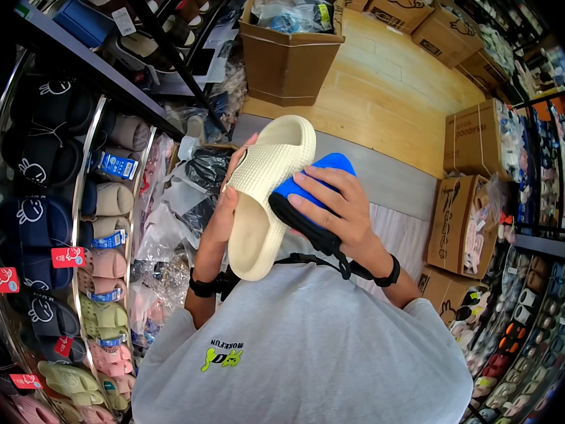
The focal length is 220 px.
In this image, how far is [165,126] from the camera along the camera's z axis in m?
0.587

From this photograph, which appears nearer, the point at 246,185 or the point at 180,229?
the point at 246,185

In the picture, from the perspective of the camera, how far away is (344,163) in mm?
305

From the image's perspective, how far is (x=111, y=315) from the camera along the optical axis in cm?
51.4

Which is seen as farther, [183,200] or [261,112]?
[261,112]

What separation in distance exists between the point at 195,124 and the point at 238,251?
893mm

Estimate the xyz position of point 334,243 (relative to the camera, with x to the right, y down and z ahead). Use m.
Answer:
(0.066, 0.040, 0.265)

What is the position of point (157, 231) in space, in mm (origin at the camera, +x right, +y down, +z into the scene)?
(-463, 72, 711)

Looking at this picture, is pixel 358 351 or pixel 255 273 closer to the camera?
pixel 358 351

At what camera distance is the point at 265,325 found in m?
0.259

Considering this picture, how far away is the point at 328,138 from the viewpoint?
1.578 meters

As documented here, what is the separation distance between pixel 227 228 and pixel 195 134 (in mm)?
885

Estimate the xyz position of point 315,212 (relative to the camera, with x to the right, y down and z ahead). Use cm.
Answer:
(3.6, 0.1, 24.1)

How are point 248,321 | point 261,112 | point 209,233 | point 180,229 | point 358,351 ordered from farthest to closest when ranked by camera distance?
point 261,112 > point 180,229 > point 209,233 > point 248,321 > point 358,351

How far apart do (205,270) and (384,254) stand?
314mm

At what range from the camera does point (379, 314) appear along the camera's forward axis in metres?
0.310

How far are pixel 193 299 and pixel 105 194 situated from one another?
1.402 ft

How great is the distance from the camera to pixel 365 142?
1.585m

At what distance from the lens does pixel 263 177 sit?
248 mm

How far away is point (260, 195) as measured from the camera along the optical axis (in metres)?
0.247

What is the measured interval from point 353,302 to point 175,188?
23.62 inches

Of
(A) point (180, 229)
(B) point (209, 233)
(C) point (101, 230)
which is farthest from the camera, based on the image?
(A) point (180, 229)

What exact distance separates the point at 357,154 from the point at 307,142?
147.9 cm
